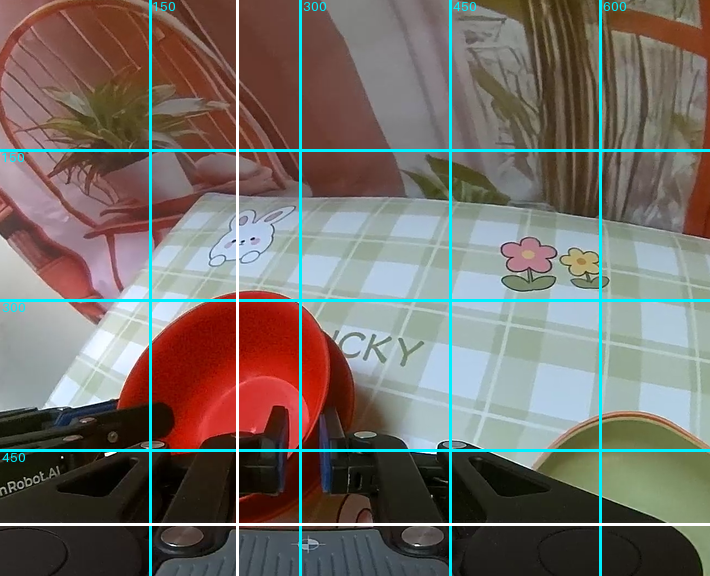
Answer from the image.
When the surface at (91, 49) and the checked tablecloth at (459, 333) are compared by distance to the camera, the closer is the checked tablecloth at (459, 333).
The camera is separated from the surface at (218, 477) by 7.0 cm.
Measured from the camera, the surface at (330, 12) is 26.6 cm away.
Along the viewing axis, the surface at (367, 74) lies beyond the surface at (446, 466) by 22.7 cm.
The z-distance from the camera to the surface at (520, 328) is 23.9 cm.
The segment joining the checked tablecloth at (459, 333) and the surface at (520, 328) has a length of 3.9 cm.
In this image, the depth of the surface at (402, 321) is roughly 27.0 cm.
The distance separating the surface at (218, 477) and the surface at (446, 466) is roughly 4.8 cm.
